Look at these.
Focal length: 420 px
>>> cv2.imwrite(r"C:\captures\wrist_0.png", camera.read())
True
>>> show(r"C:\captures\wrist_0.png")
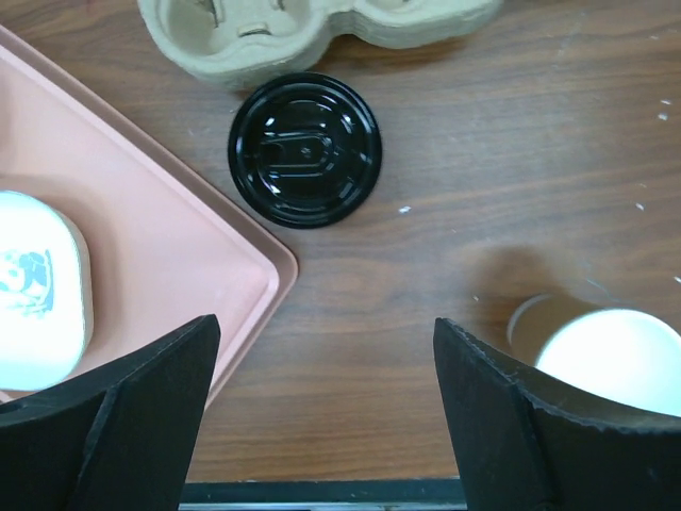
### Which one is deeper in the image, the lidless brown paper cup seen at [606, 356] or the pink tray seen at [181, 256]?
pink tray

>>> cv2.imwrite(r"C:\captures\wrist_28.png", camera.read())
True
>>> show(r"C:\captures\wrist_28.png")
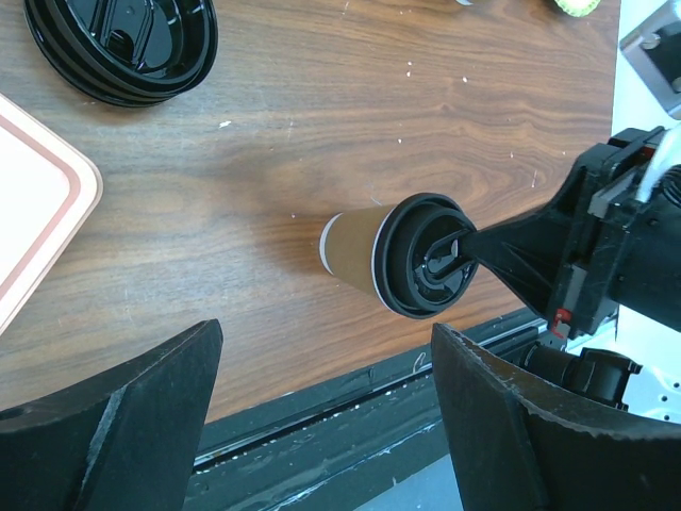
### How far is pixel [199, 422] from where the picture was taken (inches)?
5.0

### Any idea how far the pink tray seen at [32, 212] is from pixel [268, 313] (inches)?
6.9

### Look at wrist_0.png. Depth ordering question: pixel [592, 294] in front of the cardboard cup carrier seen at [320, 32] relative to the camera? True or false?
false

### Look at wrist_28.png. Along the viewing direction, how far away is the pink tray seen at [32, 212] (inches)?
9.0

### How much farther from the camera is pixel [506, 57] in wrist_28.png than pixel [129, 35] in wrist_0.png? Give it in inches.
6.8

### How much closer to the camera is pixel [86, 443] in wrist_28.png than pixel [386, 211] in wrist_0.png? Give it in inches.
9.7

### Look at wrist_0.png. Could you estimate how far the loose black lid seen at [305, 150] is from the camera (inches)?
10.1

